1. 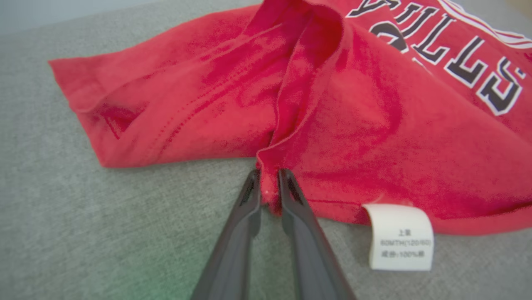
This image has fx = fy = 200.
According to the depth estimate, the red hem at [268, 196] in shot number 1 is 85 millimeters from the camera.
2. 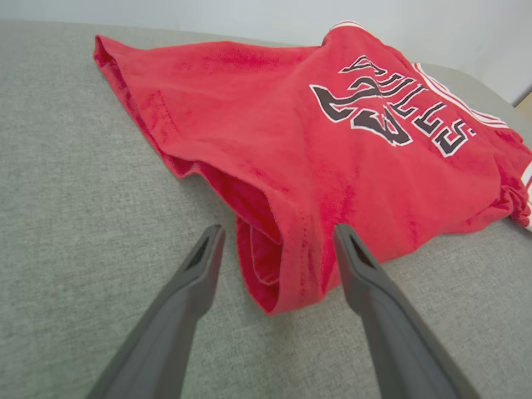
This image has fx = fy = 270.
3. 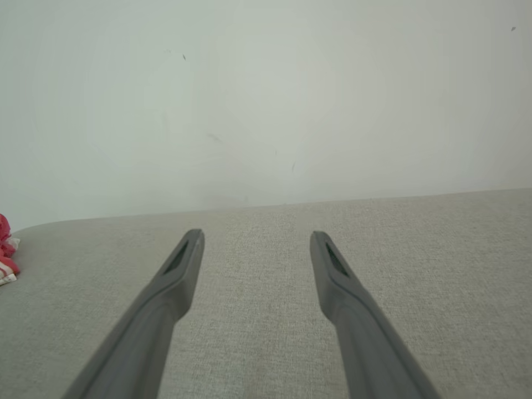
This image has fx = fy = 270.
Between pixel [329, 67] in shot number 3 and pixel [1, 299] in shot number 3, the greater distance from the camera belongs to pixel [329, 67] in shot number 3.
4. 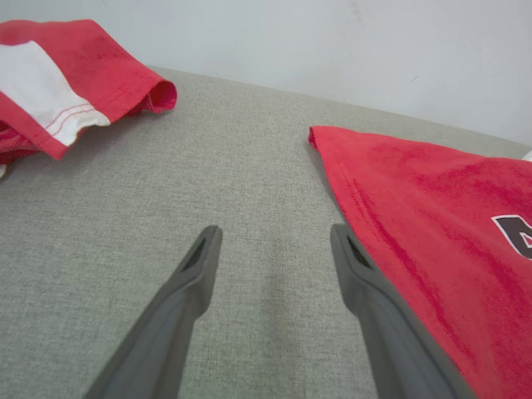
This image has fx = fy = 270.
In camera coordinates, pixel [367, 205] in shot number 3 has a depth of 357 millimeters.
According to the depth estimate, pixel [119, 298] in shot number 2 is 102 millimeters from the camera.
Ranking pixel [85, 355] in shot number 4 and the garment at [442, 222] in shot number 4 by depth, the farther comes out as the garment at [442, 222] in shot number 4.
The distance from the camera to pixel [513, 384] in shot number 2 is 131 millimeters.
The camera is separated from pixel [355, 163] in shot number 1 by 93 millimeters.
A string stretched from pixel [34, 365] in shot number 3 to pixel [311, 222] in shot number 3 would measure 285 millimeters.
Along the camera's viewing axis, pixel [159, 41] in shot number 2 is 246 millimeters out.
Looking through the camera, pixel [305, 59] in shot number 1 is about 105 millimeters away.
